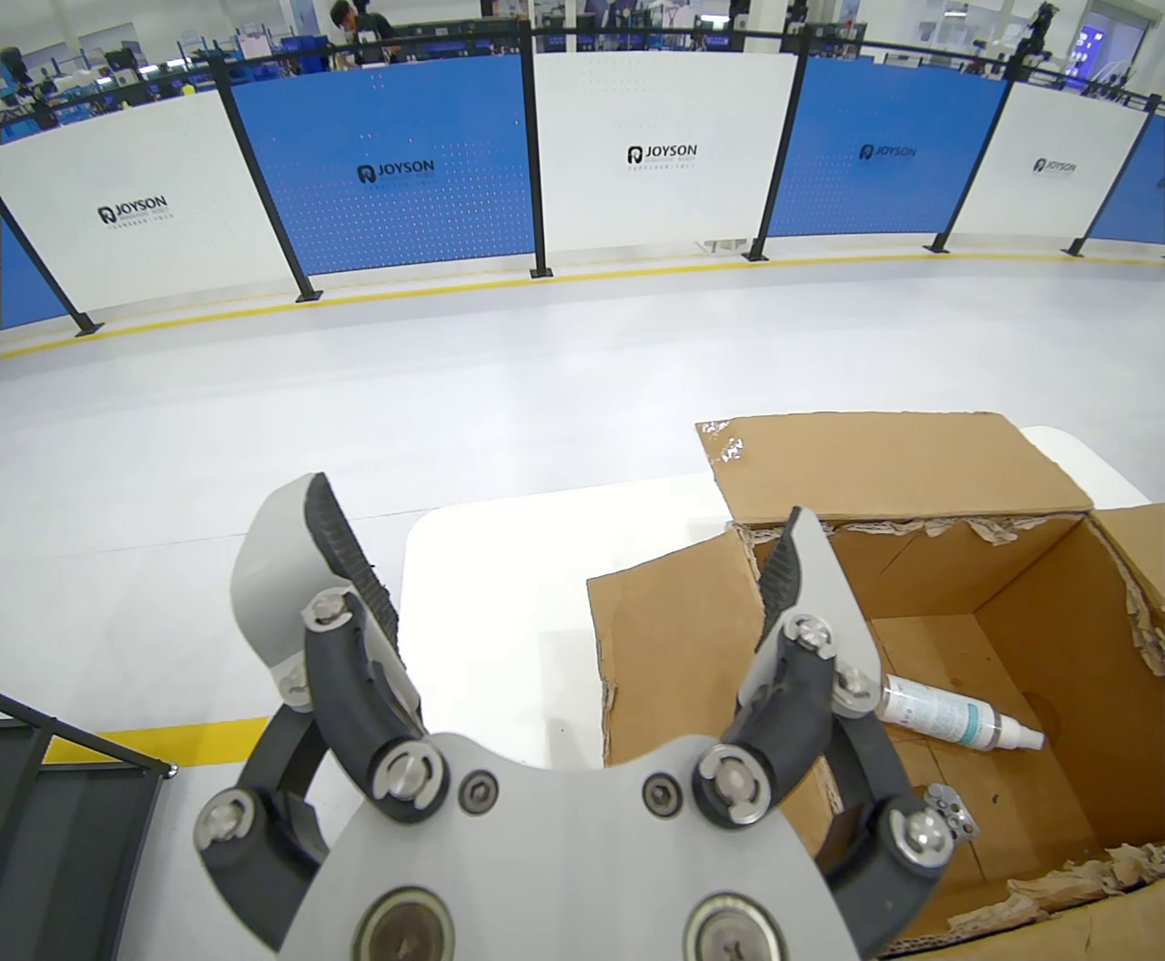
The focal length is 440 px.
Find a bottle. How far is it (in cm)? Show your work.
Pixel: (955, 713)
Endpoints: (956, 744), (969, 697)
Size in pixels = sqrt((969 - 956)**2 + (744 - 697)**2) = 49 px
True size ~ 3.8 cm
Depth = focal length * true size / size in pixels = 440 * 3.8 / 49 = 34.1 cm
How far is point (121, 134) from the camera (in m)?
1.876
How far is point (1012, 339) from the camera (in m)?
2.132
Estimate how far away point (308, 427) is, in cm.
175.7
